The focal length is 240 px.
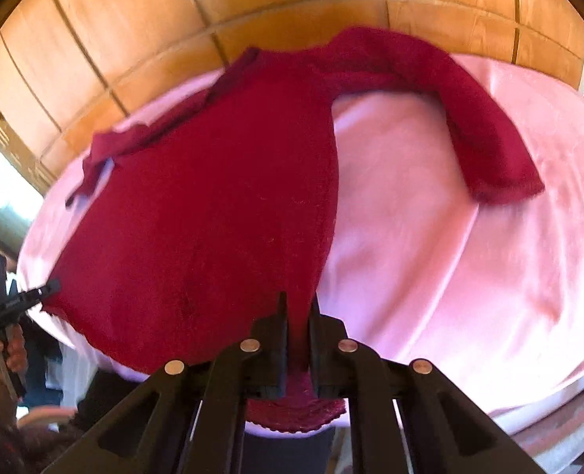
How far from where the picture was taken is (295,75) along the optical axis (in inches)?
10.49

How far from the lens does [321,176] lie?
17.0 centimetres

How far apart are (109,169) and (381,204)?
1.608 ft

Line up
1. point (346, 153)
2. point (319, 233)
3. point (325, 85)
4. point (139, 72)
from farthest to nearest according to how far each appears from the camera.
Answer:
point (139, 72) > point (325, 85) > point (346, 153) > point (319, 233)

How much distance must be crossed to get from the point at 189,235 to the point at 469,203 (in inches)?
8.66

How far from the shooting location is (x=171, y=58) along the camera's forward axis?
1.522 feet

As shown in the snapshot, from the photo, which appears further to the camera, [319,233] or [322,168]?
[322,168]

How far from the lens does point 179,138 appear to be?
28.2 cm

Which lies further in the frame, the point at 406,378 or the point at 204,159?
the point at 204,159

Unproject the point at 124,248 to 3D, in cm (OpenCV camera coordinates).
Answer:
(-16.7, 1.1, 20.0)

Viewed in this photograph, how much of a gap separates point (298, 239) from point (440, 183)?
126 millimetres

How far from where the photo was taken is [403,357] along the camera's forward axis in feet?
0.388

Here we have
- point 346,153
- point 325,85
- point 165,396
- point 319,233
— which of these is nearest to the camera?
point 165,396

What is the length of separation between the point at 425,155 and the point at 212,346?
0.222m

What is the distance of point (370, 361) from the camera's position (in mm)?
66

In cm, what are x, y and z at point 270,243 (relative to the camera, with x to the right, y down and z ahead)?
(-1.4, 0.4, 15.1)

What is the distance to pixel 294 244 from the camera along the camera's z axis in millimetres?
143

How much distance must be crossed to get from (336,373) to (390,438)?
0.101 feet

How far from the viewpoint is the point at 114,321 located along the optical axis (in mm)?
160

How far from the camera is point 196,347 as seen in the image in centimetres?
13.0

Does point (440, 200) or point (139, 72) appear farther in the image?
point (139, 72)

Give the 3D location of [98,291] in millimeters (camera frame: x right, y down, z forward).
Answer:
(-197, 54, 185)

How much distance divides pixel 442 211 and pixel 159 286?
0.218m
